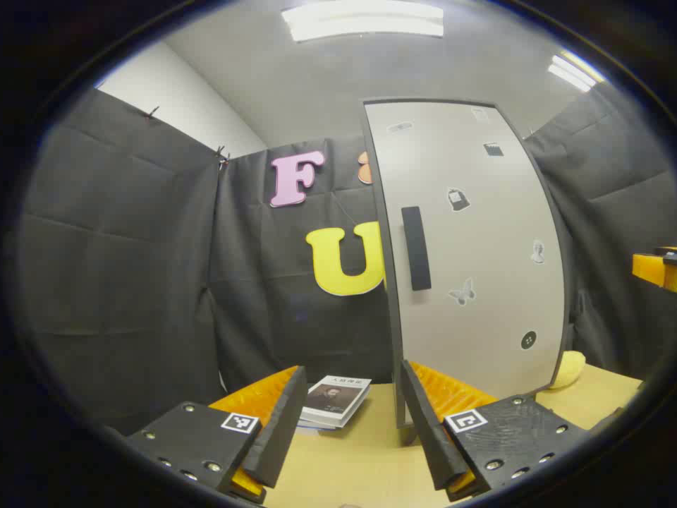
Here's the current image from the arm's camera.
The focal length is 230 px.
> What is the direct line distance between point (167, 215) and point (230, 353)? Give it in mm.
Estimated: 804 mm.
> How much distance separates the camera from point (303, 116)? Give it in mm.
Close to 2188 mm.
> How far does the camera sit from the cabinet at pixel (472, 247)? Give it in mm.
I'd say 356 mm.
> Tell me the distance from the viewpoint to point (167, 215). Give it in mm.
It's 797 mm away.
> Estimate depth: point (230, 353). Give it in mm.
Roughly 922 mm.
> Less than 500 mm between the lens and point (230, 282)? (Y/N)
N
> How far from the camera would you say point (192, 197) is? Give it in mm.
Roughly 954 mm from the viewpoint.
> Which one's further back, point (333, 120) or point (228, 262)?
Point (333, 120), I'd say.
